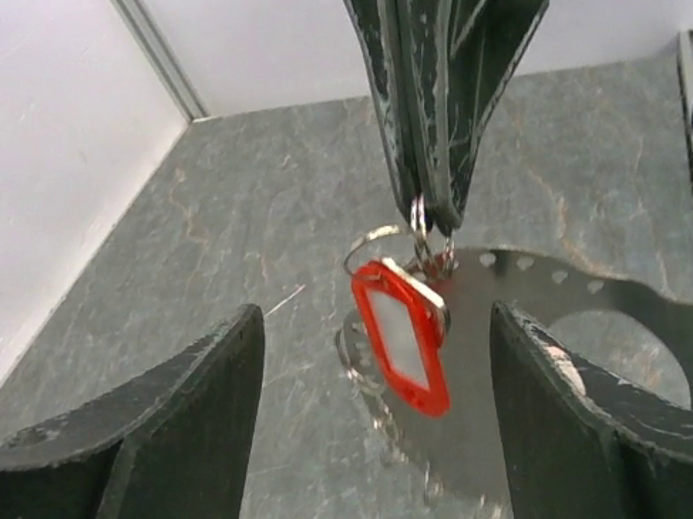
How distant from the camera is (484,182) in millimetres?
650

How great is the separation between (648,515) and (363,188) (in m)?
0.669

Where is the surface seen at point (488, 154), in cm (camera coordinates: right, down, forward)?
(16.0, -11.9, 68.0)

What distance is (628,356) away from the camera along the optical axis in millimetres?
461

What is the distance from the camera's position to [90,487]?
0.207 feet

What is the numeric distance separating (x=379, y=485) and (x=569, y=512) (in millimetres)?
403

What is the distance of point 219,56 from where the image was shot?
3.063ft

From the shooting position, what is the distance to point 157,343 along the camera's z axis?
25.96 inches

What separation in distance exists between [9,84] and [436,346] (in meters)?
0.778

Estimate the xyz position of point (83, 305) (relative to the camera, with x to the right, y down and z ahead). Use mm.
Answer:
(-313, 54, 754)

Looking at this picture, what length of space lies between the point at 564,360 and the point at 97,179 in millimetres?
856

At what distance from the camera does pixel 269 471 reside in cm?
50.7

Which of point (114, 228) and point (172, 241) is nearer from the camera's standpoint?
point (172, 241)

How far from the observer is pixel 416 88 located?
5.08 inches

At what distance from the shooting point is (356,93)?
2.969 ft

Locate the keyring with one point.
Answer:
(384, 238)

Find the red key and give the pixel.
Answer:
(400, 334)

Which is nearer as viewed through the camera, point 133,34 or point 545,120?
point 545,120

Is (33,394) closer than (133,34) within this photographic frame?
Yes
